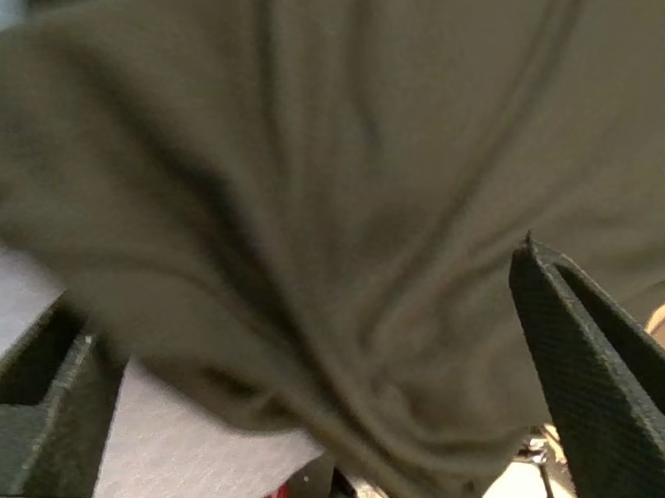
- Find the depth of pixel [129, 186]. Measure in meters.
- 0.119 m.
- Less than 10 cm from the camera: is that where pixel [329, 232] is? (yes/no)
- No.
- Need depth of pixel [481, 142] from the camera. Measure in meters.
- 0.181 m.
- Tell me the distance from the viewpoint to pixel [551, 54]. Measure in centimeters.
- 18.7 cm.
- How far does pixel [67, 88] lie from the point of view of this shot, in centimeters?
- 10.9 cm.
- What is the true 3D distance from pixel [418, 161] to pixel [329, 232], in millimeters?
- 36 mm.
